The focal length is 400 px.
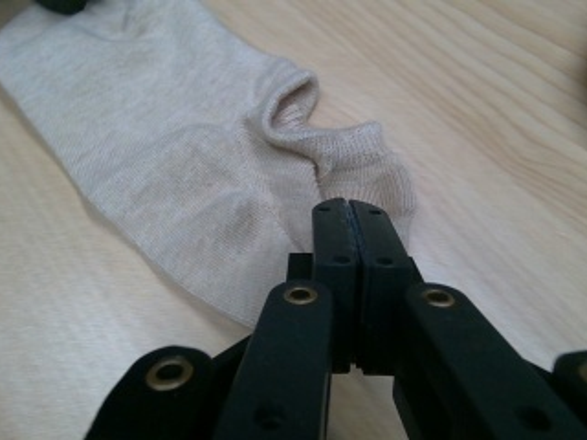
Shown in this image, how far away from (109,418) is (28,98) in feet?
0.440

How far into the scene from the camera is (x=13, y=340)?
0.108 m

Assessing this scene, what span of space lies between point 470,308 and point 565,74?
0.132 m

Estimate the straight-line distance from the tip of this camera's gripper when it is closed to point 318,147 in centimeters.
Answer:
2.8

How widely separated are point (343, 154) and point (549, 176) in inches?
2.82

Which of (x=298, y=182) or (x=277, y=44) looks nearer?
(x=298, y=182)

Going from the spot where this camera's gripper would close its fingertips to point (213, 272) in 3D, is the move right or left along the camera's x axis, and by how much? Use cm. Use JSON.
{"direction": "left", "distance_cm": 3.3}

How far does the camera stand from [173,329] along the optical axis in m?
0.108

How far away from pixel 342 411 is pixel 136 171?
0.271 ft

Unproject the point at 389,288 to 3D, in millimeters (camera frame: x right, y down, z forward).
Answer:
(18, 13, 74)

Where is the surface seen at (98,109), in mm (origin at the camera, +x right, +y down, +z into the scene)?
(-68, -39, 142)

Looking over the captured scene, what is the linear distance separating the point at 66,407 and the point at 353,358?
0.239 feet

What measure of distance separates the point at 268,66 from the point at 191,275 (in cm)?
8.8

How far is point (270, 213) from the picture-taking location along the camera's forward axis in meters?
0.101

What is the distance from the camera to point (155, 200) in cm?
10.5

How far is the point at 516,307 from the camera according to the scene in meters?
0.107

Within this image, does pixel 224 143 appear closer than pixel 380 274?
No

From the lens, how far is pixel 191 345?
0.103 m

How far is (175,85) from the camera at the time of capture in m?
0.138

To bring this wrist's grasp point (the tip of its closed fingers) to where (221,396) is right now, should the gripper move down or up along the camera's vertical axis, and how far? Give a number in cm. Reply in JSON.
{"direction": "down", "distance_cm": 2.0}

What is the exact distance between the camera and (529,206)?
0.122 metres

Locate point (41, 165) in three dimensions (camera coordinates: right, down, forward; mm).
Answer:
(-82, -18, 133)

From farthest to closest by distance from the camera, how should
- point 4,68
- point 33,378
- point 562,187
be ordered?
point 4,68 → point 562,187 → point 33,378

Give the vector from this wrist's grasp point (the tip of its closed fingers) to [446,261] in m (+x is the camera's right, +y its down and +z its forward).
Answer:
(0.030, 0.006, 0.002)

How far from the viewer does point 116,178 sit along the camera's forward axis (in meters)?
0.121

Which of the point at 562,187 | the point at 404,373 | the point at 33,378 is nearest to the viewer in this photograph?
the point at 404,373

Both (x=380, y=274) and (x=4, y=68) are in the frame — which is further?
(x=4, y=68)
